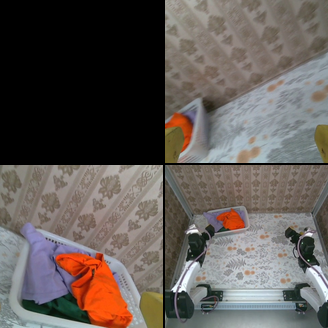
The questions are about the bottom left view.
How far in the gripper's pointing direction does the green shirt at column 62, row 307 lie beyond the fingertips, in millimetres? 153 millimetres.
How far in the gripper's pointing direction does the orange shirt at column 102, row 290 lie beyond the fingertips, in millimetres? 179 millimetres.
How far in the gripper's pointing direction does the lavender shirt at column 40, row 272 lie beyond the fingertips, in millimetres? 194 millimetres.
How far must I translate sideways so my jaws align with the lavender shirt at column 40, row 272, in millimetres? Left by 63 millimetres.
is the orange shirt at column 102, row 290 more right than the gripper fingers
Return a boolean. True
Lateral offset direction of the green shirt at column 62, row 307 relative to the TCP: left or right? Left.
